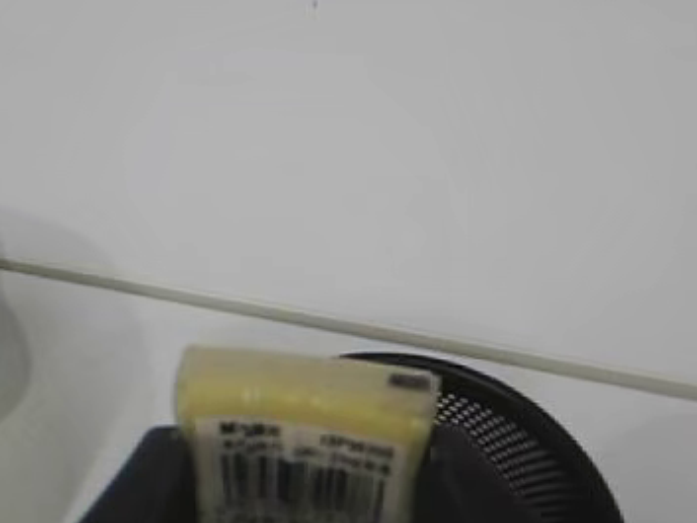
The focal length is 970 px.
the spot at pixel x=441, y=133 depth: 14.5 inches
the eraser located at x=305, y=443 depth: 4.4 inches
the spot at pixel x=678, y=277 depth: 12.2 inches
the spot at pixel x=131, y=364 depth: 12.7 inches
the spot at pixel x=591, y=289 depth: 12.3 inches
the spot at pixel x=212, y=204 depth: 14.4 inches
